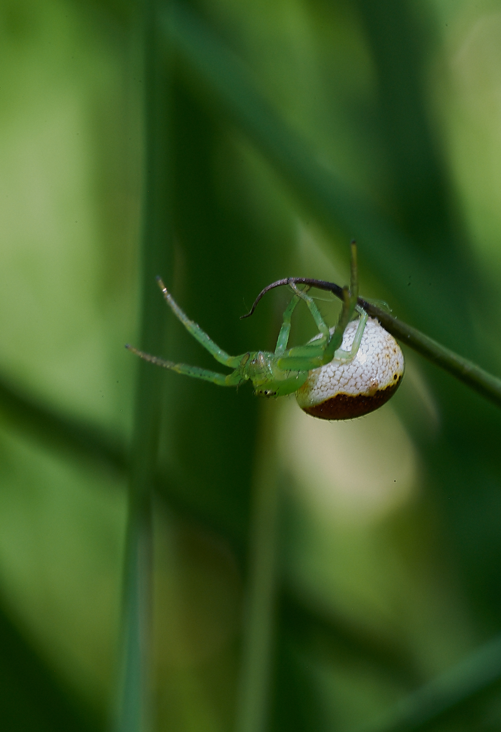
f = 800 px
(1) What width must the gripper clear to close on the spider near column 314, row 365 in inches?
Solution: My estimate is 0.4 inches.
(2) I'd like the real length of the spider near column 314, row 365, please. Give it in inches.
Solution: I'd say 0.6 inches.
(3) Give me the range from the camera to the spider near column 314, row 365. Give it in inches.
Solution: Somewhere near 1.7 inches.
